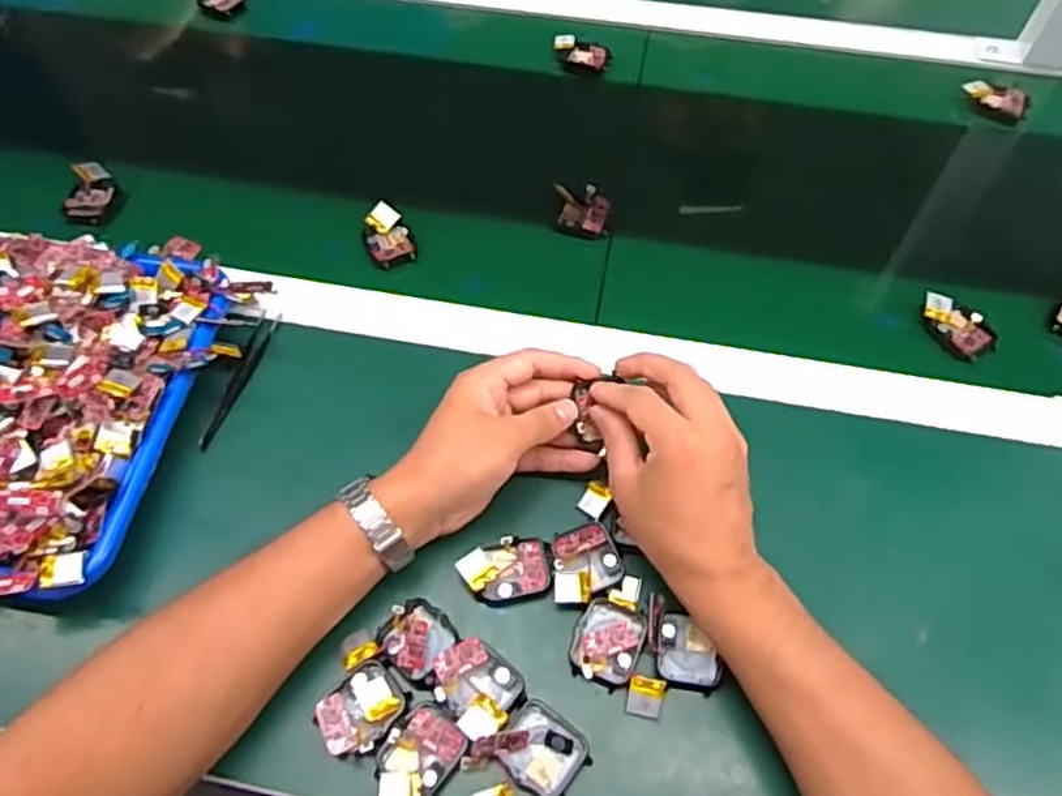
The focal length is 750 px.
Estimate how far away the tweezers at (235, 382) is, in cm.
53.2
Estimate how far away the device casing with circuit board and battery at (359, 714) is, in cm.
41.1
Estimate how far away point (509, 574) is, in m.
0.45
